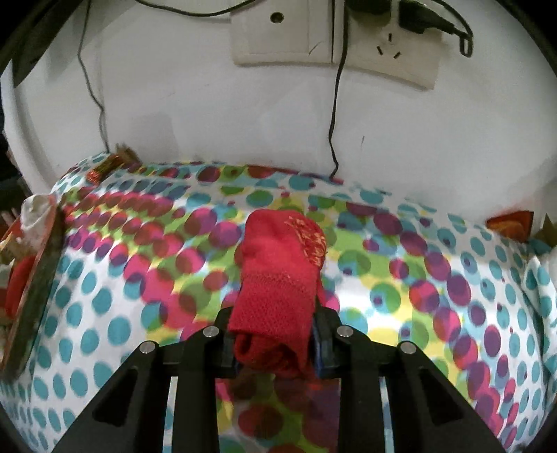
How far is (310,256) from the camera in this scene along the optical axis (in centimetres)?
10.3

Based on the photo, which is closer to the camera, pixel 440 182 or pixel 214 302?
pixel 214 302

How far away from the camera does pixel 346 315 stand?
4.83 inches

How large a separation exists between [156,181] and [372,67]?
0.26 metres

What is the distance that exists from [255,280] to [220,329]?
2.5cm

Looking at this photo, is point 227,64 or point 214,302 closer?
point 214,302

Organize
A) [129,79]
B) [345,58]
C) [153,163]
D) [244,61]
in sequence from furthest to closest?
[153,163], [129,79], [244,61], [345,58]

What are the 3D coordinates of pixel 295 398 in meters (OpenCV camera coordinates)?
(0.010, 0.087, 0.092)

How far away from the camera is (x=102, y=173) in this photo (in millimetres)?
248

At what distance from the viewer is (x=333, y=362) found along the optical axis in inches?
2.58

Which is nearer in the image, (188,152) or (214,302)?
(214,302)

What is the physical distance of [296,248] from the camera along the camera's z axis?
10.3 cm

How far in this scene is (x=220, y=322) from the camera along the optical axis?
0.09 meters

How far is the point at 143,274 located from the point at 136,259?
19 mm

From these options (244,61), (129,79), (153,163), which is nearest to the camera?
(244,61)

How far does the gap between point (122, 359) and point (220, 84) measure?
0.831ft

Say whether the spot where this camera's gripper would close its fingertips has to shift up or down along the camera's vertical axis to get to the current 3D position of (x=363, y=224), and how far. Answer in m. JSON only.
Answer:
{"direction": "up", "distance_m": 0.046}

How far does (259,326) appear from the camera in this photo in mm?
71

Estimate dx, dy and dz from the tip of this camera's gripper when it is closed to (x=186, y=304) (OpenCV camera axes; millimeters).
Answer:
(-62, 9, 0)

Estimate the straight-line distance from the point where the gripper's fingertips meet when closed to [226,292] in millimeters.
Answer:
36

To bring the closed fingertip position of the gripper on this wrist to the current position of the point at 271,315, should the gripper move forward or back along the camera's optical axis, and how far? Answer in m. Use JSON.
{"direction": "back", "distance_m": 0.055}

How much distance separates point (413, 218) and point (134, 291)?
248mm

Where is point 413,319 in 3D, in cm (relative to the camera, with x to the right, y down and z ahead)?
(9.1, 5.6, 11.5)

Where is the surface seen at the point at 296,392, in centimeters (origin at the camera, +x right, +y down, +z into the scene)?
(1.0, 8.4, 9.4)

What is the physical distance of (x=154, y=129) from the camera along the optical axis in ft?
0.77

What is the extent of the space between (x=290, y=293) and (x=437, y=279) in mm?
131

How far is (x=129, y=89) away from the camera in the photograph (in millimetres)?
187
